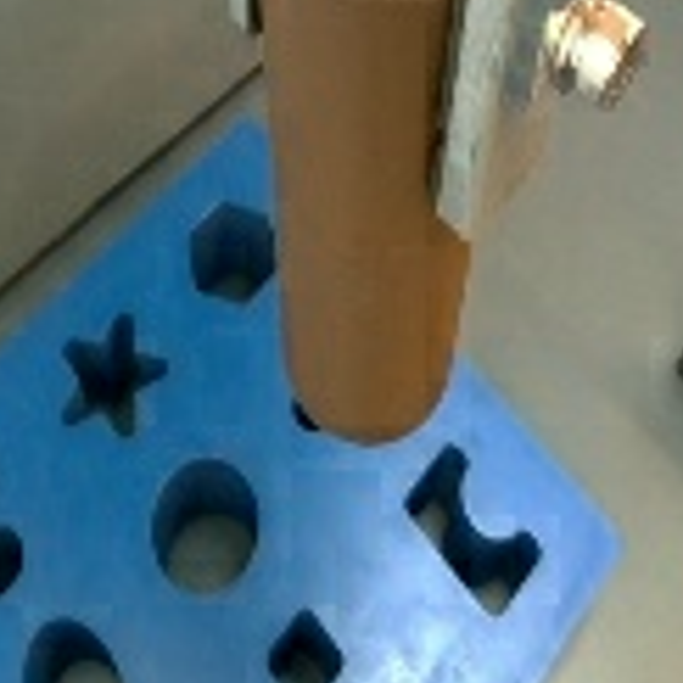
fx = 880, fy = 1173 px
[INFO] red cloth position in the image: red cloth not visible
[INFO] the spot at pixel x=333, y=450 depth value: 37.0 centimeters
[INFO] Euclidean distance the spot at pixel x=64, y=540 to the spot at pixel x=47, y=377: 5.6 centimeters
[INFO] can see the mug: no
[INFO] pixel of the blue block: x=41, y=624
